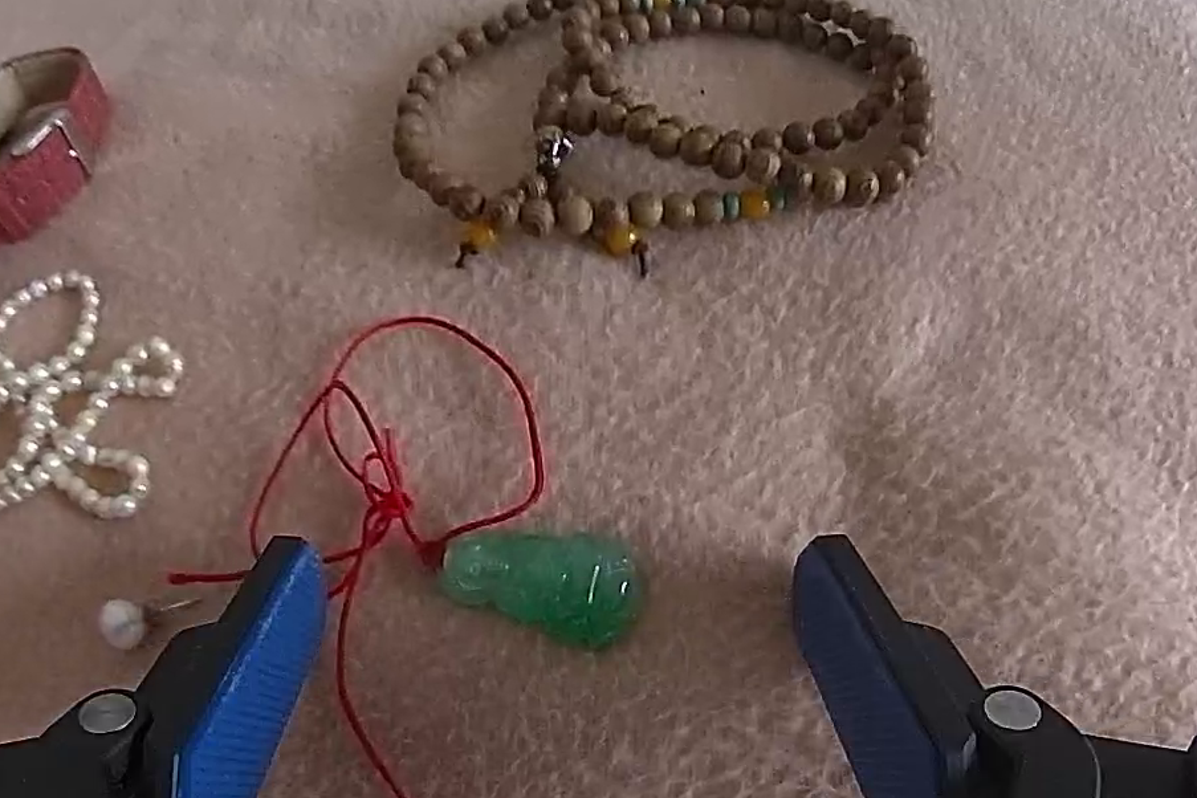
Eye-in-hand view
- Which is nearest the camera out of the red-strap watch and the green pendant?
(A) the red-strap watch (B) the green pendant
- B
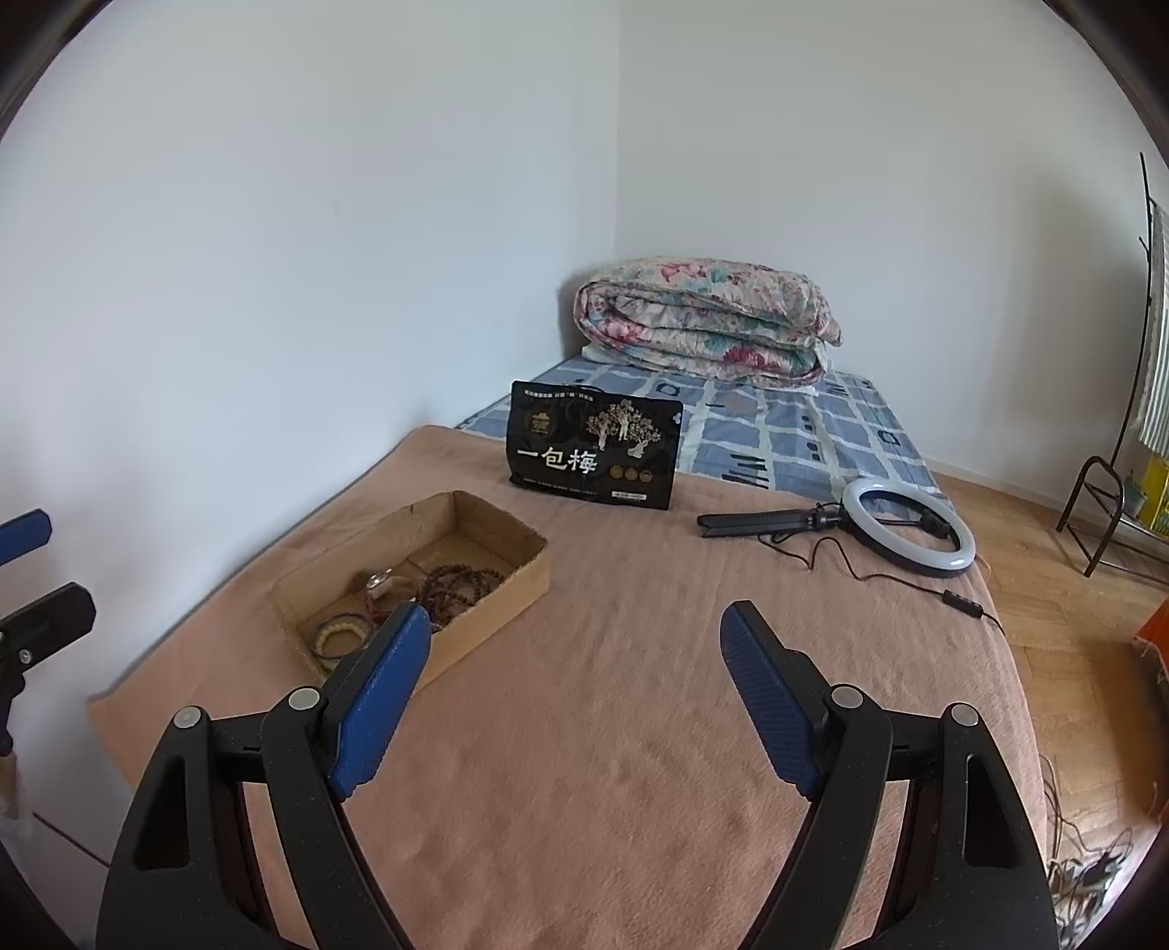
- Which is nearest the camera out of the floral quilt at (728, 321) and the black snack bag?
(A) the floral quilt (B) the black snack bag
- B
